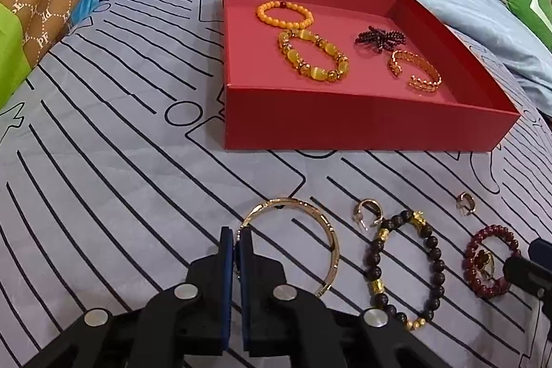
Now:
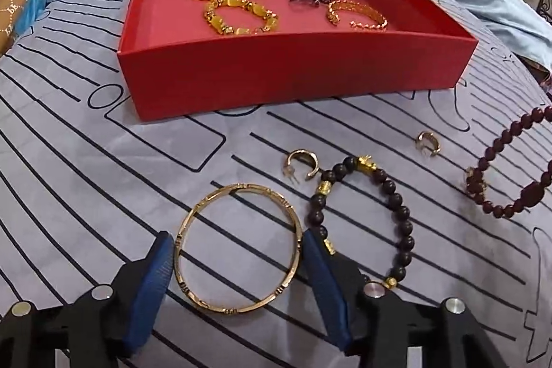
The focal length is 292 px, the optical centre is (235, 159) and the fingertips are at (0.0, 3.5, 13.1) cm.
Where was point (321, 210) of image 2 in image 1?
[379, 253]
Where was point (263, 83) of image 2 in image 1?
[343, 133]
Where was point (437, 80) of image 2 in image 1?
[480, 146]
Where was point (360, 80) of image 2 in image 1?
[419, 140]
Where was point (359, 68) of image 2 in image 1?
[424, 131]
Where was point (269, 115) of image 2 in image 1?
[343, 161]
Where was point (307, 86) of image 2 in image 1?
[376, 139]
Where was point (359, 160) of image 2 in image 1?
[413, 214]
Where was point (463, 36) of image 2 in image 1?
[508, 110]
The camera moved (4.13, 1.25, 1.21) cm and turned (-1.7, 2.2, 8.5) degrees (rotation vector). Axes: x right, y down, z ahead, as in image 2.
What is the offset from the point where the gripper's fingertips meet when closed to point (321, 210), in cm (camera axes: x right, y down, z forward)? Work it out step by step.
Match in image 1: (379, 253)
Lens distortion: too large to triangulate
Depth ≈ 13.6 cm
Right of the camera ≈ 4.2 cm
Down from the camera ≈ 2.5 cm
Offset = (right, down, depth) − fingertips = (4.2, 2.5, 13.6) − (0.0, 3.5, 13.1) = (4.2, -1.0, 0.5) cm
Between the fingers? maybe
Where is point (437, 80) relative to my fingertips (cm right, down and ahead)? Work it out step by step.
Match in image 1: (480, 146)
Lens distortion: large, but it mostly cancels out here
Without the rotation = (480, 146) rotated by (1.7, -2.2, -8.5) degrees = (457, 104)
Parallax in y = 104 − 80 = 24 px
Pixels from centre = 104 − 159 = -55 px
Depth = (focal length × move down − pixels from centre × move ahead) ÷ parallax = (292 × 1.25 − (-55) × 1.21) ÷ 24 = (365 − (-66.55)) ÷ 24 = 431.55 ÷ 24 = 18.0 cm
Right of the camera ≈ 15.6 cm
Down from the camera ≈ -6.0 cm
Offset = (right, down, depth) − fingertips = (15.6, -6.0, 18.0) − (0.0, 3.5, 13.1) = (15.6, -9.5, 4.9) cm
Between the fingers? no
